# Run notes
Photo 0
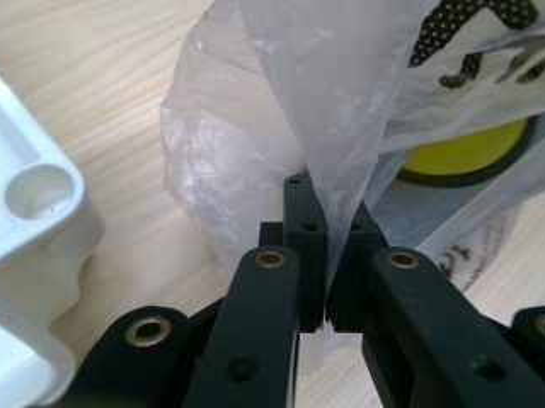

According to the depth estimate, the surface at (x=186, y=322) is 63 millimeters from the camera.
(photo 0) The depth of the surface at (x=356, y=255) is 82 millimeters.
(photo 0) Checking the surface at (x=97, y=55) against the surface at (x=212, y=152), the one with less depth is the surface at (x=212, y=152).
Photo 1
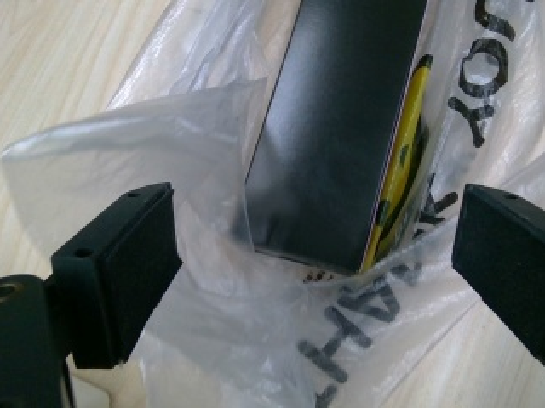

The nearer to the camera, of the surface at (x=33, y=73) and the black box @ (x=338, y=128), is the black box @ (x=338, y=128).
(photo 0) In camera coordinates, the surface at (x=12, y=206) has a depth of 93 millimeters.
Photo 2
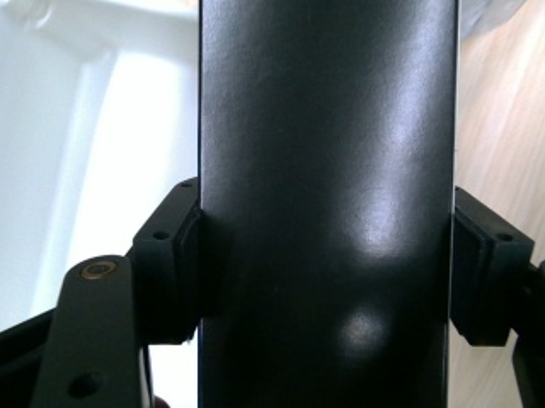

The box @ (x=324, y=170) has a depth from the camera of 84 millimeters.
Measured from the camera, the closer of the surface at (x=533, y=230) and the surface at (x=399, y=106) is the surface at (x=399, y=106).
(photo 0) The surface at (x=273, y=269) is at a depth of 72 millimeters.
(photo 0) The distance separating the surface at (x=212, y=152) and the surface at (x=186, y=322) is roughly 68 millimeters.
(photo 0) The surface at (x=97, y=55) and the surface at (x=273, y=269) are 205 millimeters apart.
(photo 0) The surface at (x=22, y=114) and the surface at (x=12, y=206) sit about 27 millimeters from each other.
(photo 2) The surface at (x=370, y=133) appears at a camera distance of 83 millimeters.
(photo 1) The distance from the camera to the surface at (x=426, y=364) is 175 millimeters.
